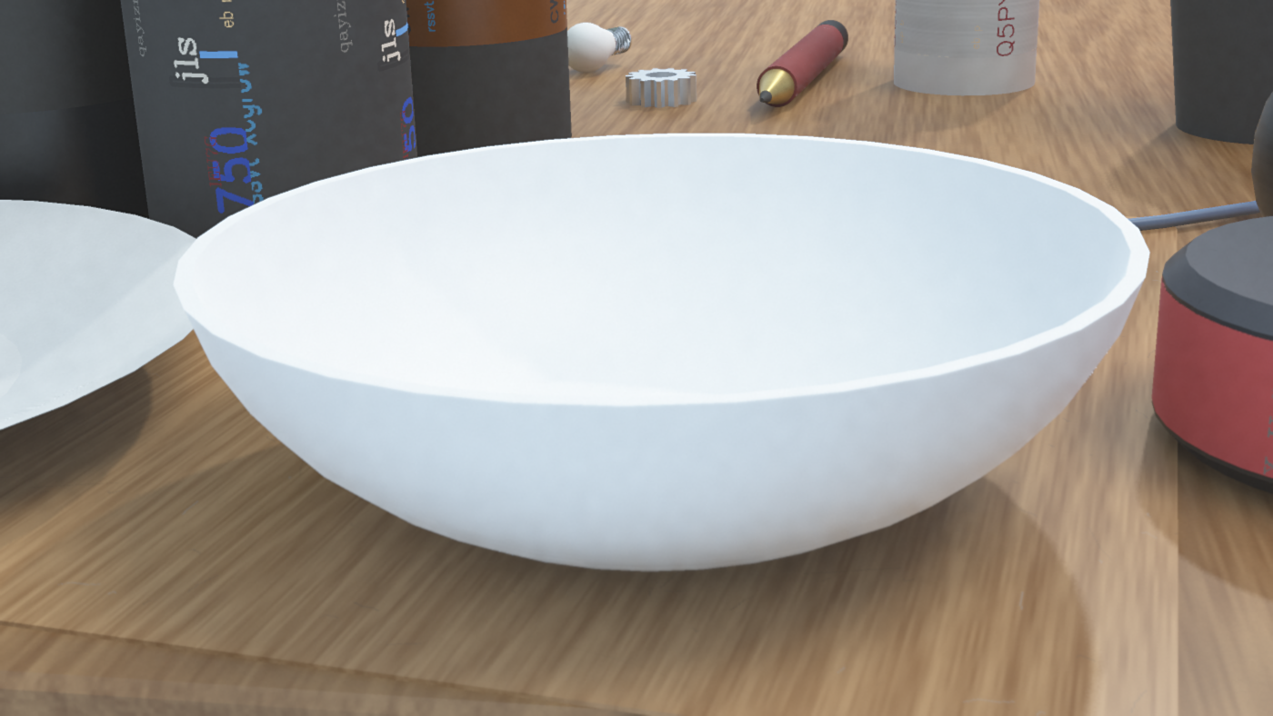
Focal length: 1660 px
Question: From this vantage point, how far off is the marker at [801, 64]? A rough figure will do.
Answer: about 66 centimetres

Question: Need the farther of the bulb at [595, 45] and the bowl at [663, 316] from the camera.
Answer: the bulb

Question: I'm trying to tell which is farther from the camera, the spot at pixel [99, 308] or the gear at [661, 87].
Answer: the gear at [661, 87]

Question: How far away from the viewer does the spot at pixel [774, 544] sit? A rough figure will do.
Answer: about 25 centimetres

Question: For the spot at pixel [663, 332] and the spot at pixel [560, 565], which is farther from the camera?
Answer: the spot at pixel [663, 332]

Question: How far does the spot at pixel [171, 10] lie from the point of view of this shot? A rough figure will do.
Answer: about 43 centimetres

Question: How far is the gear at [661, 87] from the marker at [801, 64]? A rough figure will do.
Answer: about 6 centimetres

